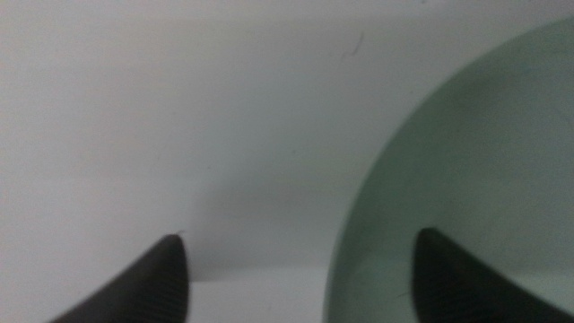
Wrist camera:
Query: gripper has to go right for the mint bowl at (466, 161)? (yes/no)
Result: yes
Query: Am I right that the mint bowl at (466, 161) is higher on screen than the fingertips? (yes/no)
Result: yes
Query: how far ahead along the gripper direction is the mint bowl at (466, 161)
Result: 3.5 centimeters
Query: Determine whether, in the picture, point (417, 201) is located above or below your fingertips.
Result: above
